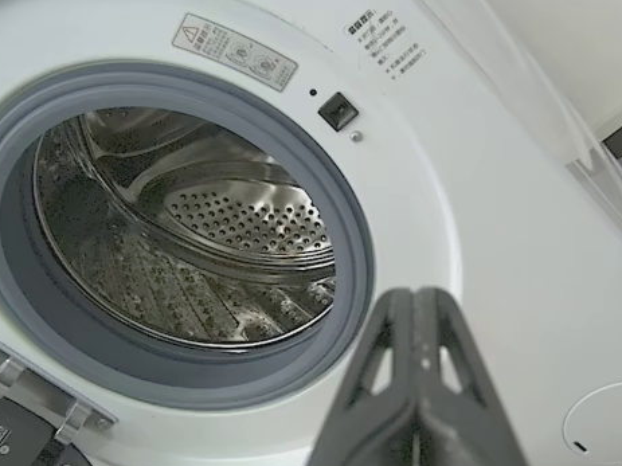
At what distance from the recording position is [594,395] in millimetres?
566

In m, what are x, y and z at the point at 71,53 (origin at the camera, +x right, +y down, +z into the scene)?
(-0.165, -0.125, 0.496)

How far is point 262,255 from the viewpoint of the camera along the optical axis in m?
1.01

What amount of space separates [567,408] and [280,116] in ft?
1.20

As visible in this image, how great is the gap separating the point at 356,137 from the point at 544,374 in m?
0.27

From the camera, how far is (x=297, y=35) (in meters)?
0.46

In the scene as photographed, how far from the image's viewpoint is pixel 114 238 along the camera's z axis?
3.154 feet

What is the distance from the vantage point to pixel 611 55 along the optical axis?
3.204ft

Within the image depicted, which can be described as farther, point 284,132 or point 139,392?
point 139,392

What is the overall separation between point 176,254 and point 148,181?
114 mm

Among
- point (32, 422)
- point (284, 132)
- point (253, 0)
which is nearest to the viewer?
point (253, 0)

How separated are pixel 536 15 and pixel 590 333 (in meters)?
0.61

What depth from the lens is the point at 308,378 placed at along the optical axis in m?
0.62

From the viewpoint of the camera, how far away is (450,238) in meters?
0.52

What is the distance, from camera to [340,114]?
0.49 meters

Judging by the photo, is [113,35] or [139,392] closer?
[113,35]

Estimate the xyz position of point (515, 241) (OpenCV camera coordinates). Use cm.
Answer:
(15.7, 0.5, 49.6)

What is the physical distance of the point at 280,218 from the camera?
0.98 meters

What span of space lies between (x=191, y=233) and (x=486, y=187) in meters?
0.62

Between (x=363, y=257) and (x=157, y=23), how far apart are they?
0.750ft

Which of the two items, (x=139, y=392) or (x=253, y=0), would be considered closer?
(x=253, y=0)

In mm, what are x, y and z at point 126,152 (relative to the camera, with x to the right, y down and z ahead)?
(-250, -110, 965)

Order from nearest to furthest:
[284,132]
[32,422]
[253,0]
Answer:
[253,0]
[284,132]
[32,422]
